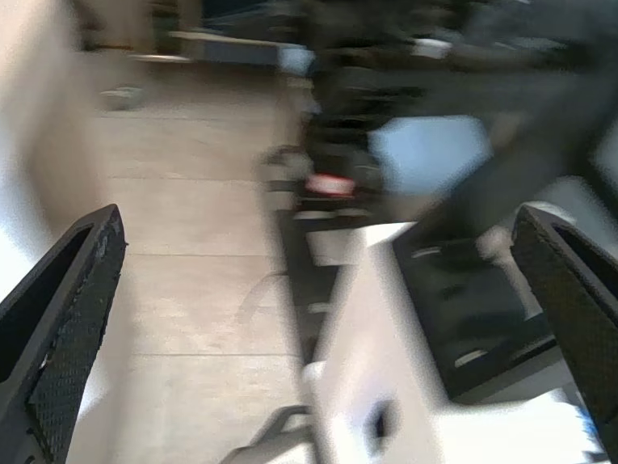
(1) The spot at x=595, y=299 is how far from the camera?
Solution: approx. 9.5 cm
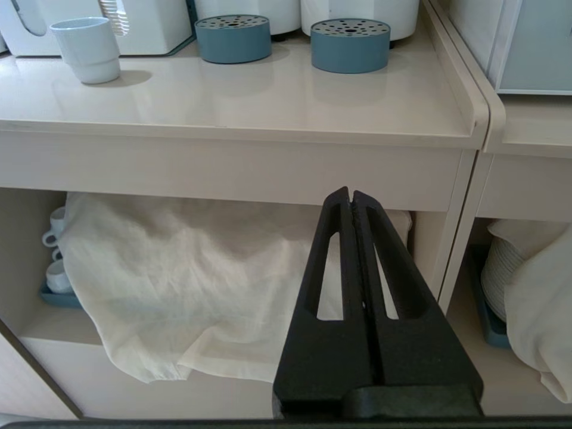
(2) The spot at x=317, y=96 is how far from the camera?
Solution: approx. 50.9 cm
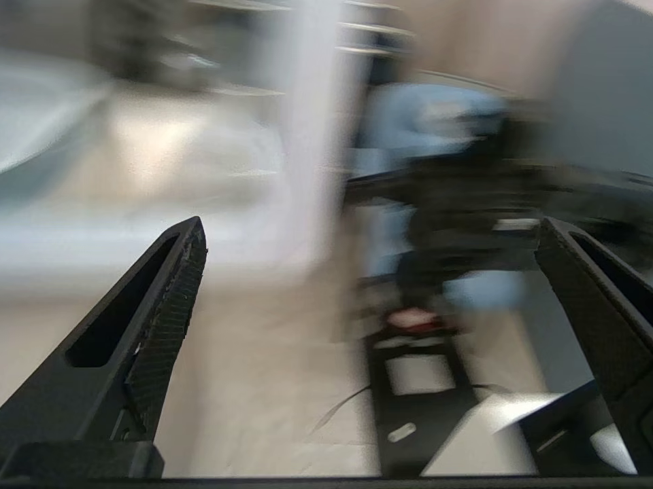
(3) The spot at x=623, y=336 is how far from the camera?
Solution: approx. 8.4 cm
